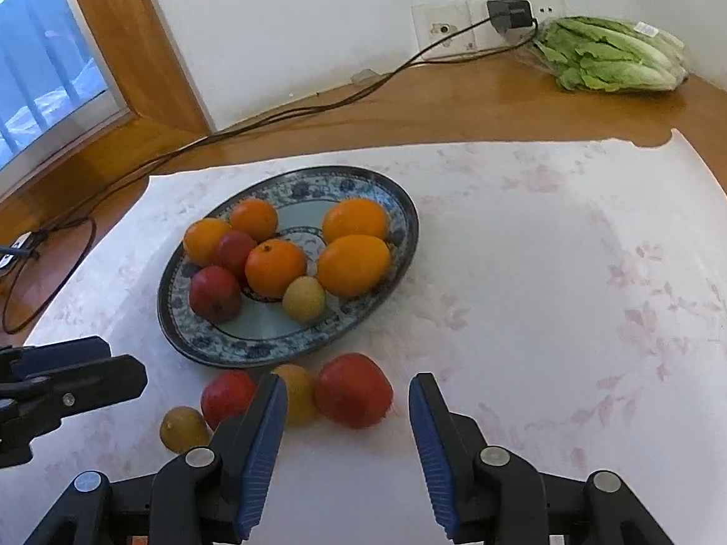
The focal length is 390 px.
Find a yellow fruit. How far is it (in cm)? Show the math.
Location: (354, 264)
Endpoints: (317, 266), (389, 266)
Span in pixels = 389 − 317 = 72 px
Actual span ≈ 3.8 cm
Distance from the camera = focal length × actual span / span in pixels = 390 × 3.8 / 72 = 20.6 cm
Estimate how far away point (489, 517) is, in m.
0.063
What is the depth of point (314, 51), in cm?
47.8
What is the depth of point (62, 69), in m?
0.565
